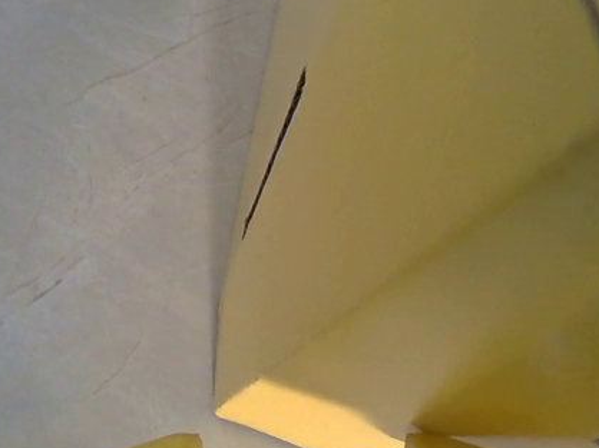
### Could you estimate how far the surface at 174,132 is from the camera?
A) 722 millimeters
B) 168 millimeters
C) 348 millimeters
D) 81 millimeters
B

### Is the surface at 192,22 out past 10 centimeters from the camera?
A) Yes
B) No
A

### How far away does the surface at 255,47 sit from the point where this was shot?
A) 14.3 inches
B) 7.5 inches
B

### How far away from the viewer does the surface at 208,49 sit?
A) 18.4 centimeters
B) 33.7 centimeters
A

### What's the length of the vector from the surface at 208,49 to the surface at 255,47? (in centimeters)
1.6 centimeters.

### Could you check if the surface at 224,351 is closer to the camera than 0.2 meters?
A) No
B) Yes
B

